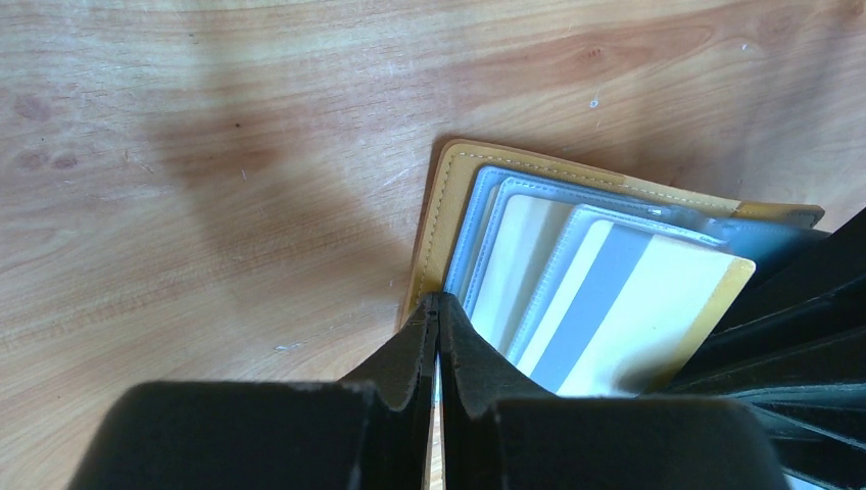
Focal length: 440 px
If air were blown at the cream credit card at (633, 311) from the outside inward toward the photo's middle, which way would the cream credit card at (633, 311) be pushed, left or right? left
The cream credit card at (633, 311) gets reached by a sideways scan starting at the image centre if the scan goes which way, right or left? right
